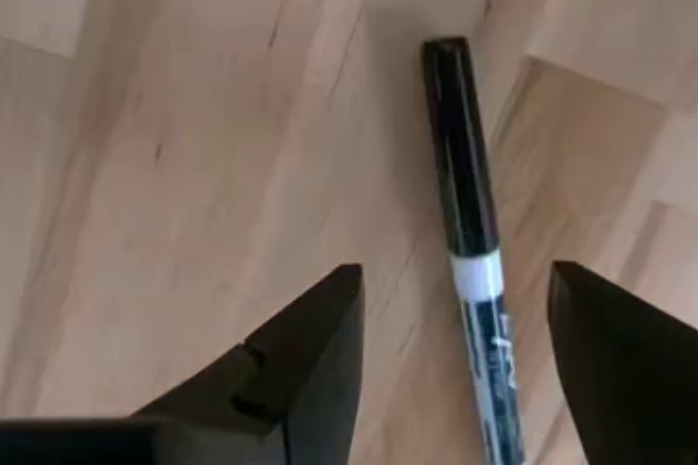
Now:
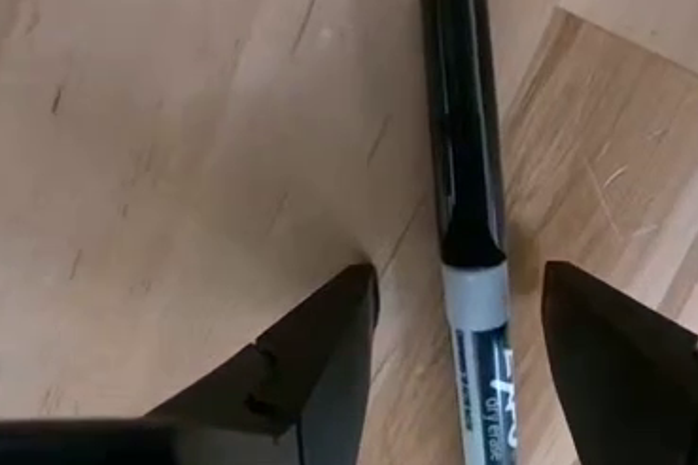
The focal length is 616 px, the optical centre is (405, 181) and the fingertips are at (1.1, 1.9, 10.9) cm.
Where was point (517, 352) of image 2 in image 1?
[512, 316]
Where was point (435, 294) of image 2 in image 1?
[446, 275]
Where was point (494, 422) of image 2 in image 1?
[497, 370]
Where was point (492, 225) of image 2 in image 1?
[486, 223]
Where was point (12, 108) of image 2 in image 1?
[126, 159]
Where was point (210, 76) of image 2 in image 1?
[269, 123]
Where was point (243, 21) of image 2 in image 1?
[291, 83]
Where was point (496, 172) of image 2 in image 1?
[486, 183]
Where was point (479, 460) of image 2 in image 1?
[487, 399]
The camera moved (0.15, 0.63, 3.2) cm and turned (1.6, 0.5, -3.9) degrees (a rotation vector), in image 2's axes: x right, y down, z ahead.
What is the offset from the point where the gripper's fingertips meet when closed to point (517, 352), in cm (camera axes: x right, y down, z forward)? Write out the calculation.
Same point in image 1: (512, 316)
Lens distortion: small
Without the rotation = (512, 316) rotated by (-1.6, -0.5, 3.9) degrees = (497, 341)
Disparity in x = 497 - 517 = -20 px
Pixels from centre = 497 - 405 = 92 px
Depth = (focal length × move right - pixels from centre × move ahead) / disparity = (616 × 0.15 - 92 × 3.2) / (-20) = (92.4 - 294.4) / (-20) = -202 / (-20) = 10.1 cm
Right of the camera = (x - centre x) × depth / focal length = (517 - 405) × 10.1 / 616 = 1.8 cm
Down from the camera = (y - centre y) × depth / focal length = (352 - 181) × 10.1 / 616 = 2.8 cm
Offset = (right, down, depth) - fingertips = (1.8, 2.8, 10.1) - (1.1, 1.9, 10.9) = (0.7, 0.9, -0.8) cm
Between the fingers? yes
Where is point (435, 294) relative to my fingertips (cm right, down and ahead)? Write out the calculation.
Same point in image 1: (446, 275)
Lens distortion: small
Without the rotation = (446, 275) rotated by (-1.6, -0.5, 3.9) degrees = (434, 295)
Disparity in x = 434 - 435 = -1 px, too small to triangulate
Depth by eye ≈ 10.5 cm
Right of the camera = (x - centre x) × depth / focal length = (435 - 405) × 10.5 / 616 = 0.5 cm
Down from the camera = (y - centre y) × depth / focal length = (294 - 181) × 10.5 / 616 = 1.9 cm
Offset = (right, down, depth) - fingertips = (0.5, 1.9, 10.5) - (1.1, 1.9, 10.9) = (-0.6, 0.0, -0.4) cm
Between the fingers? yes
